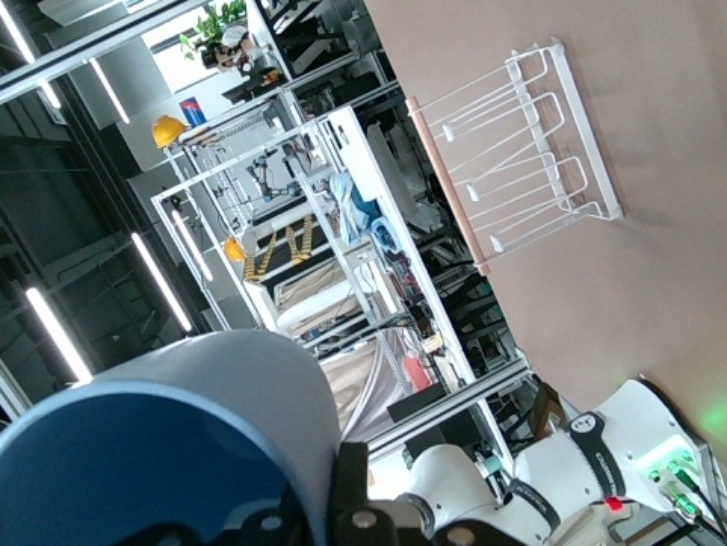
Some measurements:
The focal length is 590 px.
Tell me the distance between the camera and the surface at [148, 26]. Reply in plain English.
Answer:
The surface at [148, 26] appears at a camera distance of 125.3 cm.
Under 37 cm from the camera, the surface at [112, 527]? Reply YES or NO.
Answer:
YES
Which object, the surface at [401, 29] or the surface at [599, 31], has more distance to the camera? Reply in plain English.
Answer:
Of the surface at [401, 29] and the surface at [599, 31], the one with the larger depth is the surface at [401, 29].
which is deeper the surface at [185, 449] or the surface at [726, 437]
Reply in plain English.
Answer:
Of the surface at [185, 449] and the surface at [726, 437], the one sitting further away is the surface at [726, 437].
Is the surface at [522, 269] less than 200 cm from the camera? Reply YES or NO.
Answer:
YES
